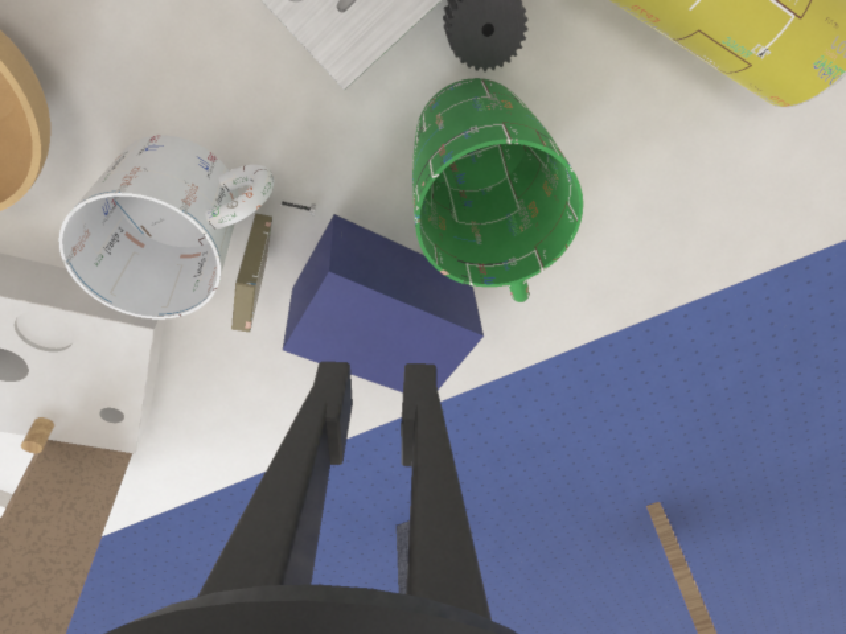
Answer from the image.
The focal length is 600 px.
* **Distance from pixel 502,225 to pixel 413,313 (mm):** 69
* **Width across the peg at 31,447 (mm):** 13
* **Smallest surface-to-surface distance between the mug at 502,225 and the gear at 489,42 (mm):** 8
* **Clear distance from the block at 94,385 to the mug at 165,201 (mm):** 39
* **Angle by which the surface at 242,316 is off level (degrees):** 0
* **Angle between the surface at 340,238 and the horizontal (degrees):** 90
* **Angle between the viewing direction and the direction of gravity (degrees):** 40
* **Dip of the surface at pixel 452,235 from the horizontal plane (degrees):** 87
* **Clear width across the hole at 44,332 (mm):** 32
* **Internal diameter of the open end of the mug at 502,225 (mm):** 70
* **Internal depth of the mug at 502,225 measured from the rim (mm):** 84
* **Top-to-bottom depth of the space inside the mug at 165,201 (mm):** 62
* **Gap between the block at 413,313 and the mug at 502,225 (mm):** 32
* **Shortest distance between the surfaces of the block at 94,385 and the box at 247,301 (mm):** 62
